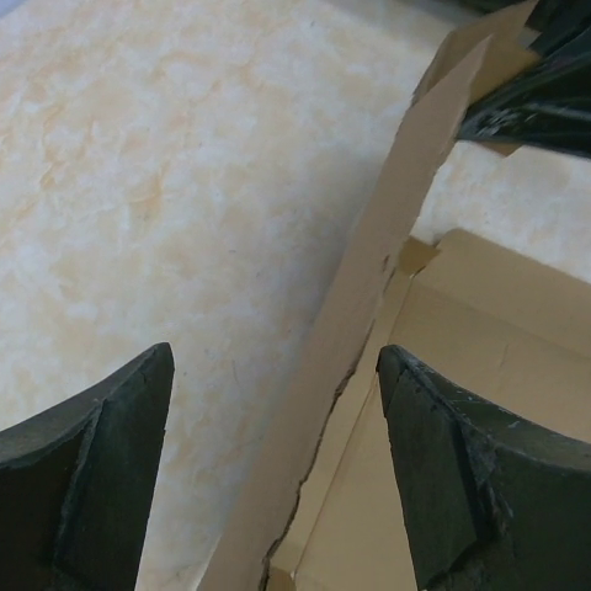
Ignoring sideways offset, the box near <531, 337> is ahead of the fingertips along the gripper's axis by 6.2 in.
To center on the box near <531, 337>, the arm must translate right.
